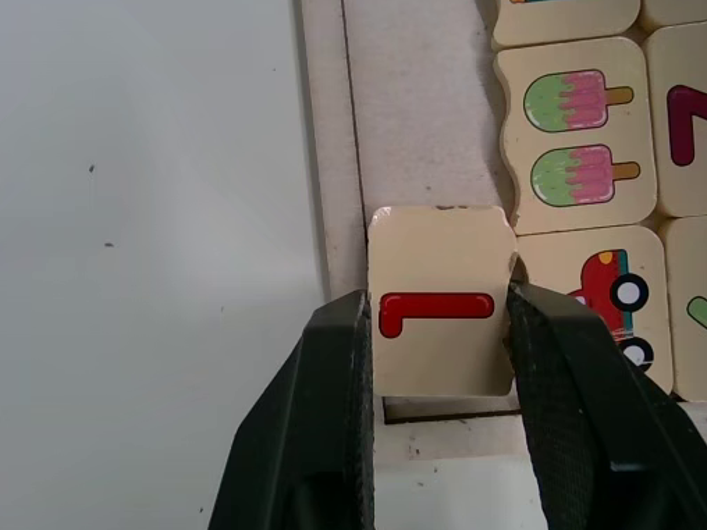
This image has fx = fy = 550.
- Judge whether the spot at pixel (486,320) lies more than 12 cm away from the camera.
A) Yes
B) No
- B)
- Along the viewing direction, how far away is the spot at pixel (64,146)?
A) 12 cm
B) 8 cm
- A)
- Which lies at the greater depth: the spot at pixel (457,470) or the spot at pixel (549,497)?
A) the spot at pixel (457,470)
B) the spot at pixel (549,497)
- A)
